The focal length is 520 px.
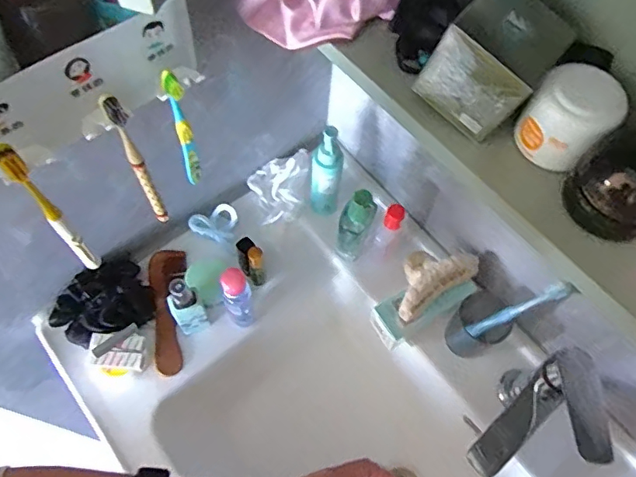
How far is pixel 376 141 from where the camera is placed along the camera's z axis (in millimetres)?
704

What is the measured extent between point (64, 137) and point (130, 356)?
0.988 feet

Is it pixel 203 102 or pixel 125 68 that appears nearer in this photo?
pixel 125 68

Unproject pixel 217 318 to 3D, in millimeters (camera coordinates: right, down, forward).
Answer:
(-130, 104, 673)

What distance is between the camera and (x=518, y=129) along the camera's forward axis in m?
0.374

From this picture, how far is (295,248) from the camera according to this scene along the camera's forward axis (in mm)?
728

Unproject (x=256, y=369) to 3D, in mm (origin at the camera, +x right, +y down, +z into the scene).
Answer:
(-84, 178, 707)

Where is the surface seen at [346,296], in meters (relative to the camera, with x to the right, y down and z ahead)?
(0.041, 0.083, 0.744)

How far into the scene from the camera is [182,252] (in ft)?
2.316

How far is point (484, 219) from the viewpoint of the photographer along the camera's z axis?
61.7cm

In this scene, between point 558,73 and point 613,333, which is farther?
point 613,333

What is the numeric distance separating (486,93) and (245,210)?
1.397ft

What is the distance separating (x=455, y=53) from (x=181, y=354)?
18.94 inches

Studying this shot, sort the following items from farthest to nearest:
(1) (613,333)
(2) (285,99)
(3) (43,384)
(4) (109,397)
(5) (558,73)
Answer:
1. (3) (43,384)
2. (2) (285,99)
3. (4) (109,397)
4. (1) (613,333)
5. (5) (558,73)

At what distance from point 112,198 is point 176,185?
97mm

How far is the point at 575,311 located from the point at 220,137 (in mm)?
468

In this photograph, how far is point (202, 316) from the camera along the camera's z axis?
0.633 metres

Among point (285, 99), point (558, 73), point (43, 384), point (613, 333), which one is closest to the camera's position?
point (558, 73)

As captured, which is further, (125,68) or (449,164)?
(449,164)

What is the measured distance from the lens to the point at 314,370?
2.400 ft

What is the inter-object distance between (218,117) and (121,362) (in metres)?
0.311

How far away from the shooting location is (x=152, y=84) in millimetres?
417

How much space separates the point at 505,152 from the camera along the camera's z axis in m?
0.392
